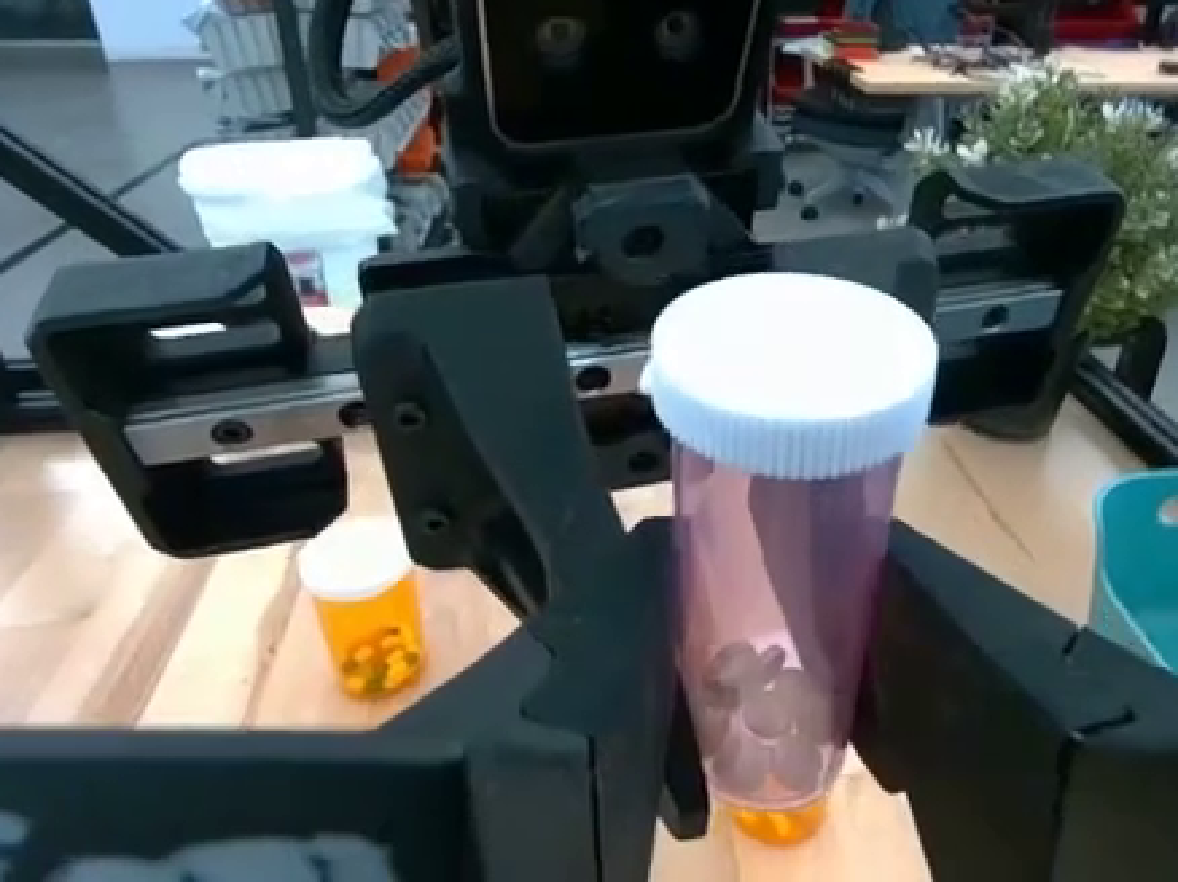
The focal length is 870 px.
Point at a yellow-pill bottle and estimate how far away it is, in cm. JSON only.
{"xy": [350, 563], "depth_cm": 34.8}
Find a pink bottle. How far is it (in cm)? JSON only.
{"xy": [789, 383], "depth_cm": 7.4}
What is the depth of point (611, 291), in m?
0.150
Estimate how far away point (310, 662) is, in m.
0.386
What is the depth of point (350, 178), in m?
2.040
